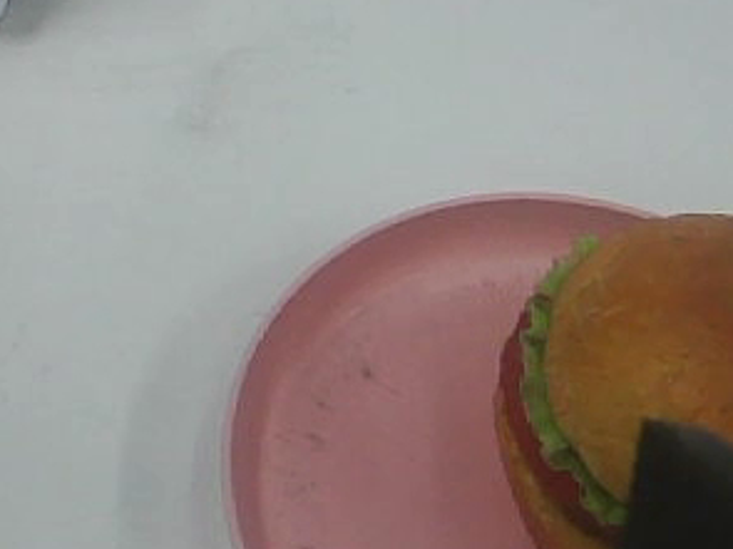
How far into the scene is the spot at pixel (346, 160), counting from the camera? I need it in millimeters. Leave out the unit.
496
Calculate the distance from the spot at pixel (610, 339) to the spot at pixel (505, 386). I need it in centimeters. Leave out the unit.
5.9
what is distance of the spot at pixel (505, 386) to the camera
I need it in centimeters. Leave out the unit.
37.6
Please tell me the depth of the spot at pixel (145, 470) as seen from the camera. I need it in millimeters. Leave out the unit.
404
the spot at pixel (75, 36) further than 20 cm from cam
Yes.
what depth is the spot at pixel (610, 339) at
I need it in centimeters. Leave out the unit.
32.4
